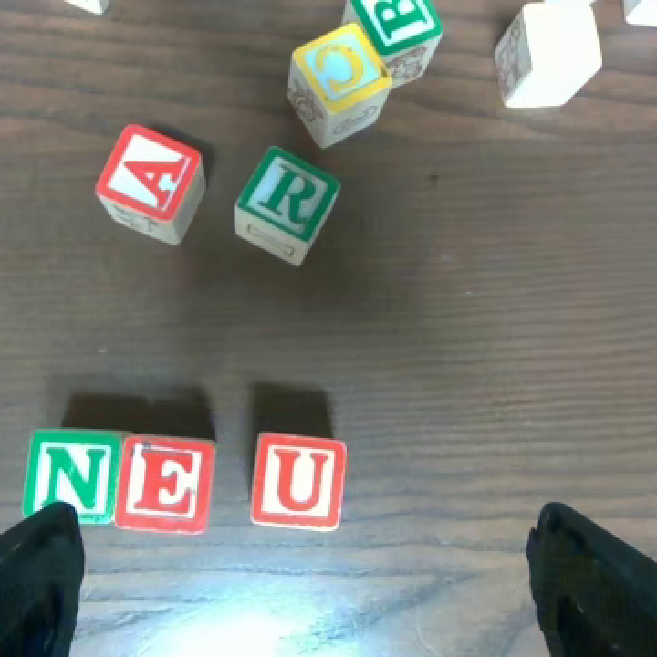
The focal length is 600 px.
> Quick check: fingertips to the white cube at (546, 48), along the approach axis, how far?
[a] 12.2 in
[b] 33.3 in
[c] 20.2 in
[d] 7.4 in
[d]
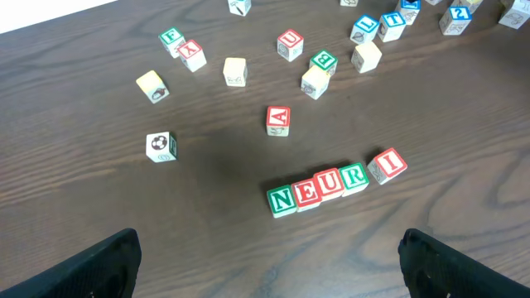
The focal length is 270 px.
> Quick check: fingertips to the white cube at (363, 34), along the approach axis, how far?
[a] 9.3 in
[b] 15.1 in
[b]
